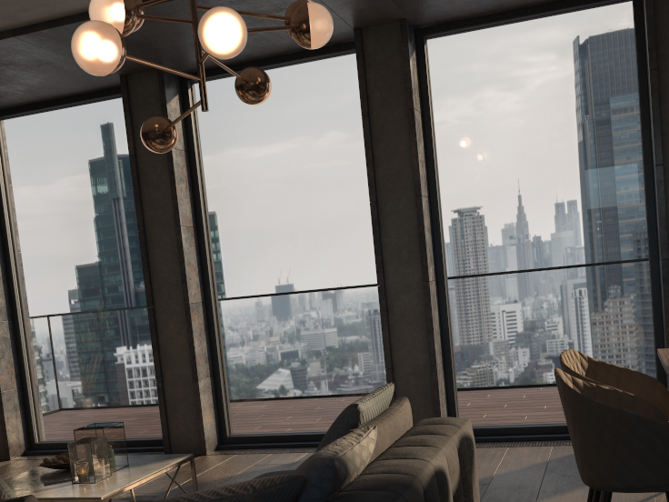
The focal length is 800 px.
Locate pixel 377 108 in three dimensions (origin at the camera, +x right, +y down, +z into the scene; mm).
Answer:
(306, -992, 5822)

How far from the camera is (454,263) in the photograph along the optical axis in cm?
590

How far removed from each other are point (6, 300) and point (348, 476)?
215 inches

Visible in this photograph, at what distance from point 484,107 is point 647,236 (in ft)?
4.77

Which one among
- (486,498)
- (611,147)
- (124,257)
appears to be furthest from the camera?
(124,257)

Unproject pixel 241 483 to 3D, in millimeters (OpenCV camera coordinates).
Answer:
(-283, 700, 2371)

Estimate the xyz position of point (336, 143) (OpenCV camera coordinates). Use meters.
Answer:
(0.02, -0.80, 6.20)

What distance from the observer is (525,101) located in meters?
5.75

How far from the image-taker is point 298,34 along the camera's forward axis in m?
3.59

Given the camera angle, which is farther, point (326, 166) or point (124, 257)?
point (124, 257)

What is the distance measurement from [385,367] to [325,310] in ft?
2.45

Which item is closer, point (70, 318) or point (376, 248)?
point (376, 248)

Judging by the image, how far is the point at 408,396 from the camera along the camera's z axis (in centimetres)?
573

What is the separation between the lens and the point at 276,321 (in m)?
6.36

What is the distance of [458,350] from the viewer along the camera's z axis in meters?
5.88

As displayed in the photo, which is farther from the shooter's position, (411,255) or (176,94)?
(176,94)

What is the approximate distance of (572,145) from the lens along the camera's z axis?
564 centimetres

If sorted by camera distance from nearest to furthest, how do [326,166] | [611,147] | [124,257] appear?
[611,147]
[326,166]
[124,257]

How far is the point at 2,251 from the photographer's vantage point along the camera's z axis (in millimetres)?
7147

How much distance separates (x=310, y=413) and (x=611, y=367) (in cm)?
293

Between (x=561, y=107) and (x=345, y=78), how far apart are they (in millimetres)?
1593

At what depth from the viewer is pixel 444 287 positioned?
588cm

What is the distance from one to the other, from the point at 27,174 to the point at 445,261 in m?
3.73
